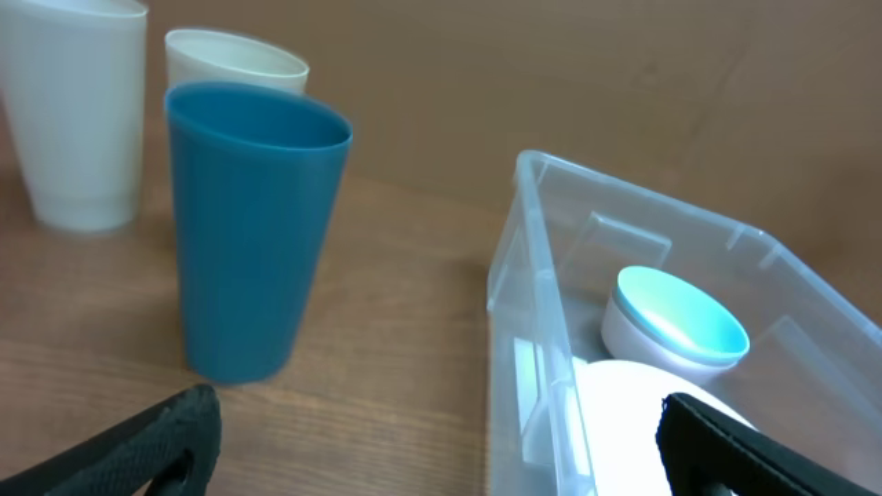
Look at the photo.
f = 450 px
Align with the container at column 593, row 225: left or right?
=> right
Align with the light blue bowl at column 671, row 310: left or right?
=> right
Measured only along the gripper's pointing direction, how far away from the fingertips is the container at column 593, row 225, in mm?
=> 345 mm
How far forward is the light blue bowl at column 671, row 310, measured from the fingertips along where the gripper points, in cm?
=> 27.5 cm
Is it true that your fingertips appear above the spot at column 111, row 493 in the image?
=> yes
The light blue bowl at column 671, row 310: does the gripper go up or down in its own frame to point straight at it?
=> down
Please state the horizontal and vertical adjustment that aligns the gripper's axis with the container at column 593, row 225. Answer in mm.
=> right: 152 mm and down: 104 mm
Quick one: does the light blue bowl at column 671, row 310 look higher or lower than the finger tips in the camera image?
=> higher
